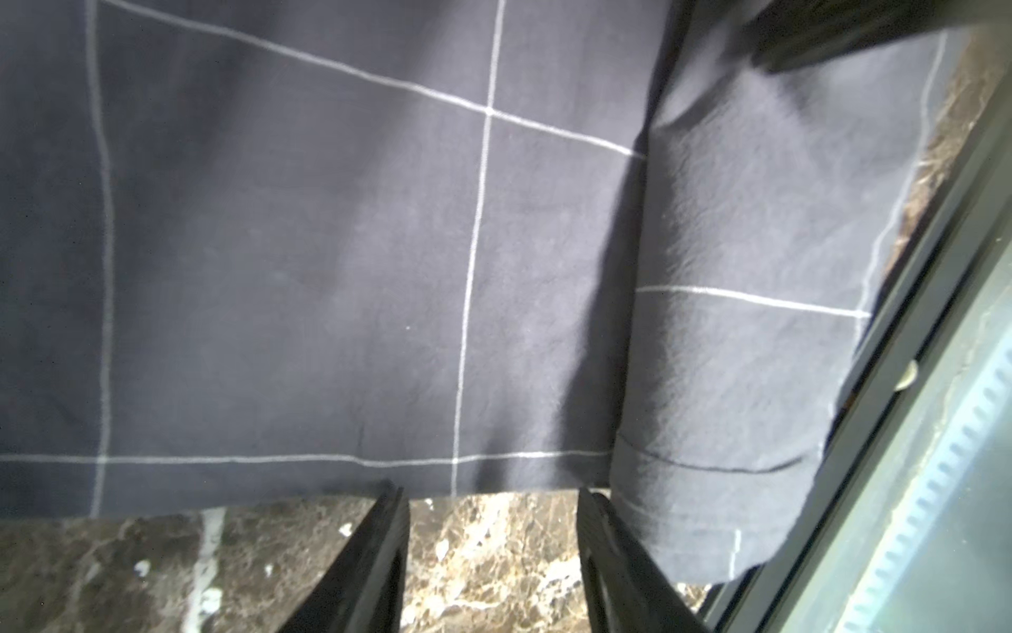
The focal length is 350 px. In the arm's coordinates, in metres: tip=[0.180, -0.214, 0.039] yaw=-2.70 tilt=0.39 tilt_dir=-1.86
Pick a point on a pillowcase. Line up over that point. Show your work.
Pillowcase: at (329, 247)
Spot straight below the gripper: (482, 460)
Offset right in the picture ≈ -0.039 m
Offset up in the picture ≈ 0.066 m
Picture right, in the arm's axes = (cos(yaw), sin(yaw)) = (cos(-2.70), sin(-2.70)) = (-0.904, -0.427)
Picture up, in the arm's axes = (-sin(yaw), cos(yaw)) = (0.427, -0.904)
Move = offset right × picture right + offset up × picture up = -0.039 × (-0.904, -0.427) + 0.066 × (0.427, -0.904) = (0.063, -0.043) m
Target = tip + move = (0.180, -0.214) + (0.063, -0.043) = (0.243, -0.257) m
Length of the move = √(0.063² + (-0.043)²) = 0.076 m
Lined up to begin with (within 0.02 m)? 0.076 ≥ 0.02, so no
